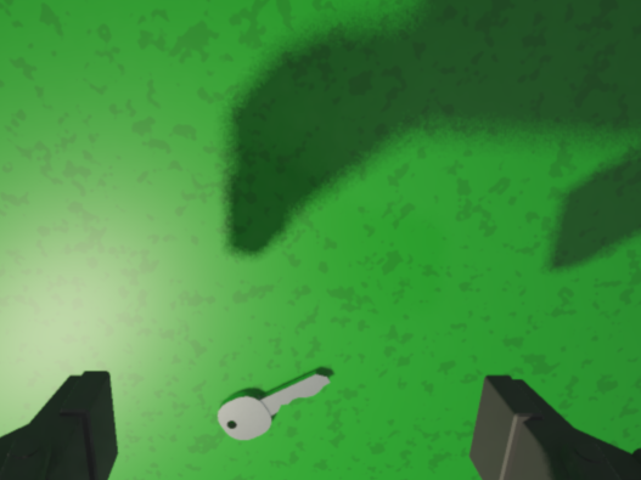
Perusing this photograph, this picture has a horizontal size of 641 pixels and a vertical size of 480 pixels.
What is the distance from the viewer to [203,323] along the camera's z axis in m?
0.17

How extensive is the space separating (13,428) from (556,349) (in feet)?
0.68

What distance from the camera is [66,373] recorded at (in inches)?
6.59

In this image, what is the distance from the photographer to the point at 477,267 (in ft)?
0.55

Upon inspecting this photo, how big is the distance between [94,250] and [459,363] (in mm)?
135

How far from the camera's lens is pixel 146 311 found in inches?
6.37

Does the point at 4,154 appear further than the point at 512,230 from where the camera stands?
No

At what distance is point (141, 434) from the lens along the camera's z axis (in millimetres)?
179

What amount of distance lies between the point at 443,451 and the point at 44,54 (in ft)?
0.65

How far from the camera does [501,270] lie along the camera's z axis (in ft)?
0.55

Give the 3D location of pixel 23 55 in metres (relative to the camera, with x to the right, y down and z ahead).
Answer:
(-0.087, -0.054, 0.132)

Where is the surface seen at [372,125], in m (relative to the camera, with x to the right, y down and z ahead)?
(0.015, -0.035, 0.148)

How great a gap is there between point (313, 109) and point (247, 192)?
3.2 centimetres

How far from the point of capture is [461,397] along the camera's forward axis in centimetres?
18.4

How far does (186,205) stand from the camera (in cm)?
15.1

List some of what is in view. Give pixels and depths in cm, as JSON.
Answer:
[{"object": "key", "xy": [262, 407], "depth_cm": 17.5}]
